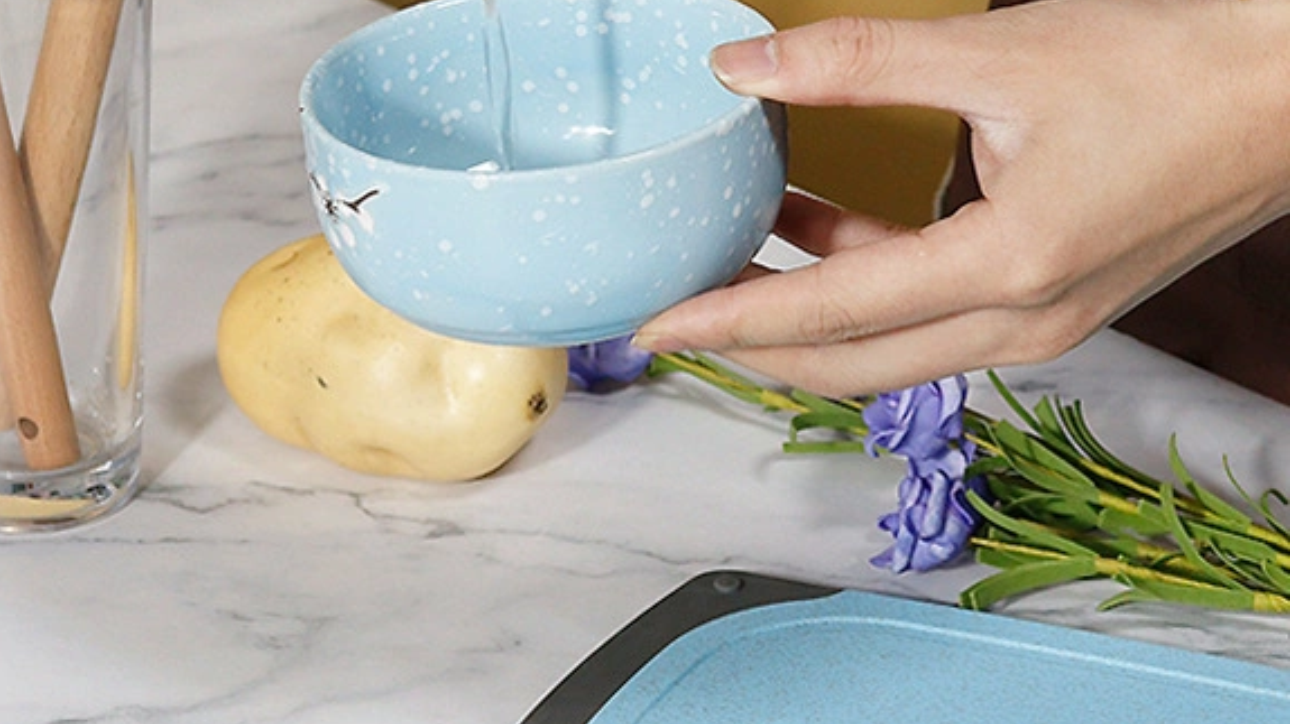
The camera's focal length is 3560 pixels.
At what distance from the camera does the potato appear in centimetres? Digits only. -> 93.4
Report the depth value at the white speckled bowl seen at [577, 173]. (in centimetres) Digits only. -> 78.8
Check whether the distance from the camera to the clear glass cup is below 200 centimeters. (yes/no) -> Yes
Say the depth of point [1239, 449]. (in centimetres) Digits only. -> 96.7
